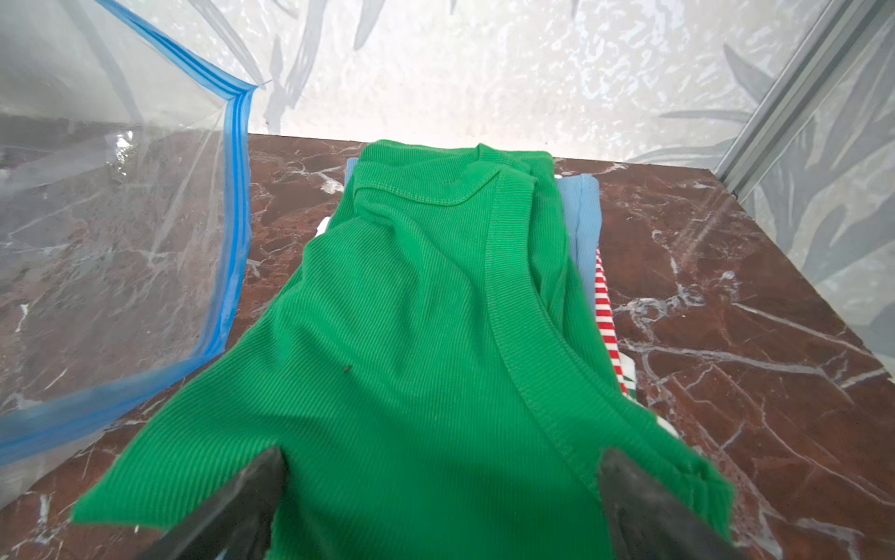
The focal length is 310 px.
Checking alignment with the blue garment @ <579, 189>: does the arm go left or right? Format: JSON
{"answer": "right"}
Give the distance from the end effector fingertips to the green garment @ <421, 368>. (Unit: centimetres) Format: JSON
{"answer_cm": 4.9}
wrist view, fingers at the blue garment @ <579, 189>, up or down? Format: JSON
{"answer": "up"}
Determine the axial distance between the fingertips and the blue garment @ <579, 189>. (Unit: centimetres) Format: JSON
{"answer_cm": 19.2}
